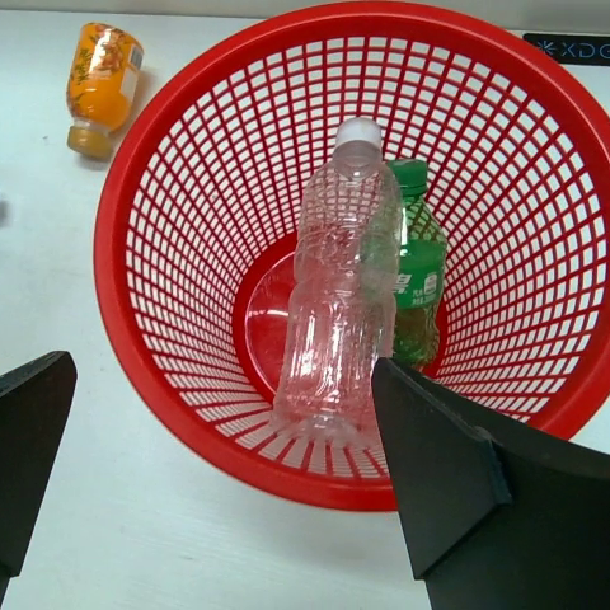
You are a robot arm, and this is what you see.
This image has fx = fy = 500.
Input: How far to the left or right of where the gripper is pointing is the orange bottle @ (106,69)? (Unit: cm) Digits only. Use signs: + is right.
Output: -12.9
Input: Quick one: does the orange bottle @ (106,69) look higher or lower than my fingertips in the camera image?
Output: higher
